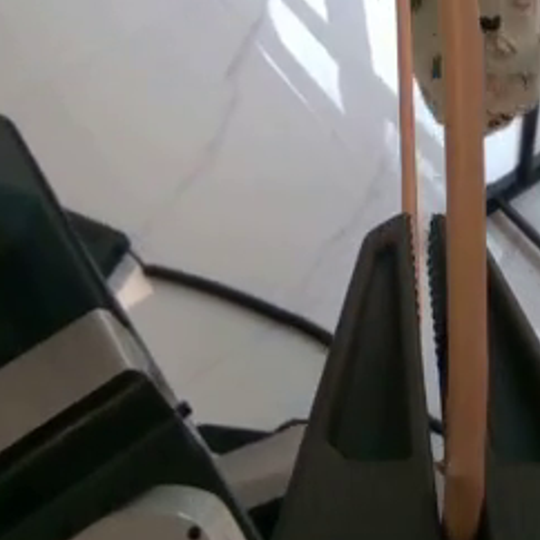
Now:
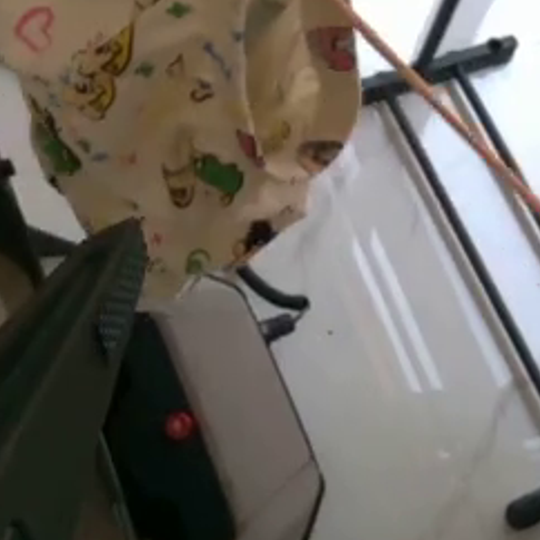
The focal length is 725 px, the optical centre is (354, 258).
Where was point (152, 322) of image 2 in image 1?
hidden
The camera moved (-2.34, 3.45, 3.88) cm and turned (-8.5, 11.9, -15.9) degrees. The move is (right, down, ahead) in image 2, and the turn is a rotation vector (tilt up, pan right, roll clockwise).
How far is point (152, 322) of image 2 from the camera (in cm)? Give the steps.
Same point in image 1: hidden, so can't triangulate
Estimated depth ≈ 83.6 cm
